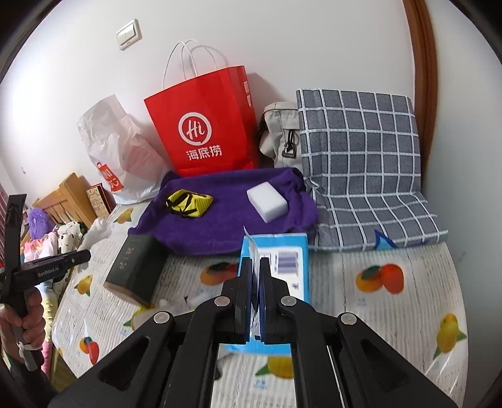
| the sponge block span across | 5cm |
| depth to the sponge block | 35cm |
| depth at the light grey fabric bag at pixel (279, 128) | 39cm |
